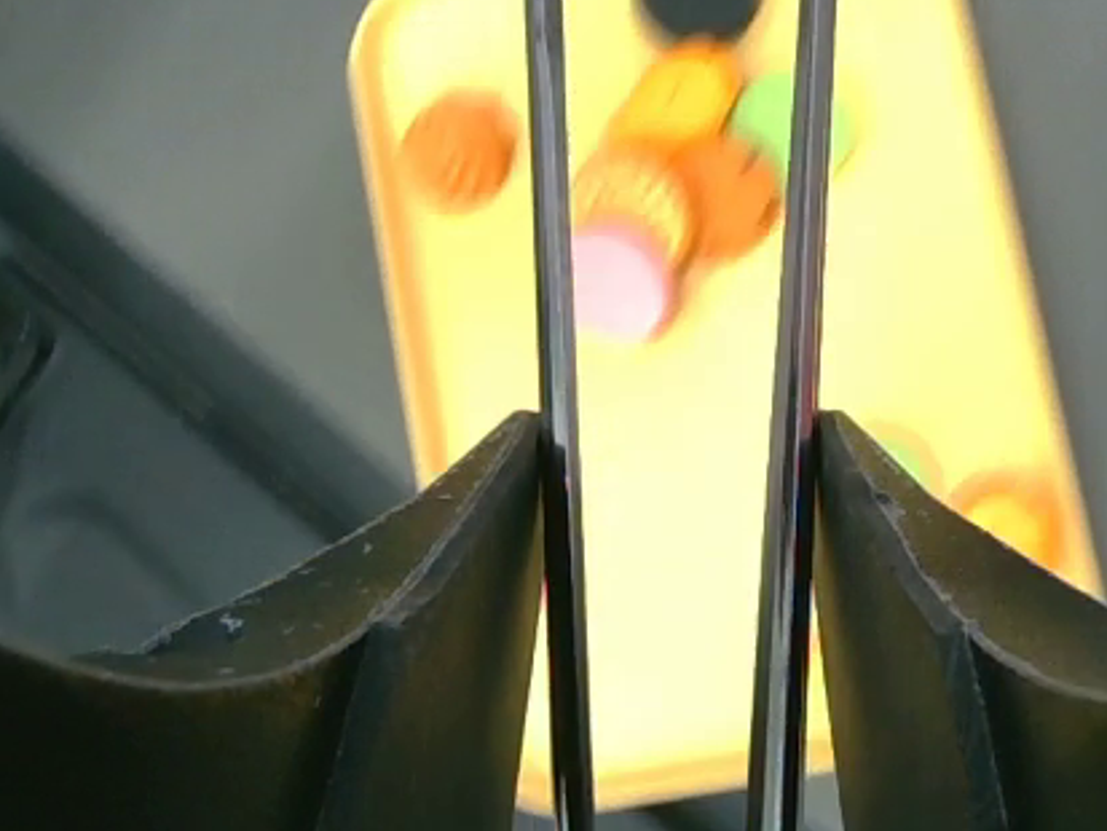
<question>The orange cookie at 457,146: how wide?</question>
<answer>That'd be about 0.040m.</answer>
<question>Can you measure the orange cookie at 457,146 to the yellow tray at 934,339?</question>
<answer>roughly 0.185m</answer>
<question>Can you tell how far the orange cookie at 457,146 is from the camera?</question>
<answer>The orange cookie at 457,146 sits about 0.382m away.</answer>
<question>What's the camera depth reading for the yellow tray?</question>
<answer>Depth: 0.369m.</answer>
